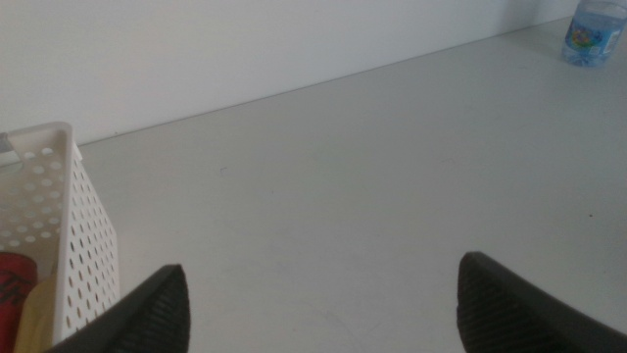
* **sideways and up-down TCP shift to the pale-yellow bottle @ [39, 316] (centimeters; use signs: + is right and down):** -22.0, 15.7
* **the dustbin @ [62, 230] forward offset from the fingertips along the gripper's pointing direction (centimeters):** 18.1
* **the red can @ [15, 285] horizontal side vs hand:** left
* **the dustbin @ [62, 230] lateral side vs the fingertips:** left
* **TCP to the red can @ [15, 285] along tool axis (centimeters):** 22.2
* **forward distance from fingertips along the gripper's pointing direction to the pale-yellow bottle @ [39, 316] (centimeters):** 18.9
